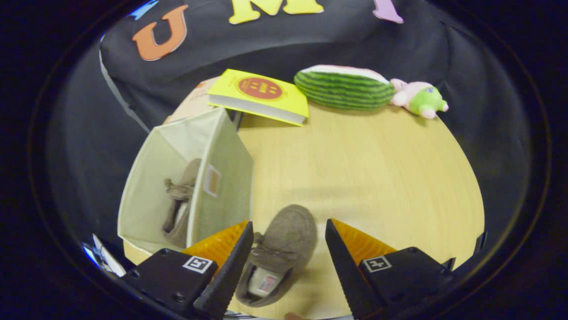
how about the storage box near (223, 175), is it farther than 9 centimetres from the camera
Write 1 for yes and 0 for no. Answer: 1
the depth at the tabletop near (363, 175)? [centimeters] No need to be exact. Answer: about 30 centimetres
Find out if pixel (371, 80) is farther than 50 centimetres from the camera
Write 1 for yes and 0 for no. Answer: 0
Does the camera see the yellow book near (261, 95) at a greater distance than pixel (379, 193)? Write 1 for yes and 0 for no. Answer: 1
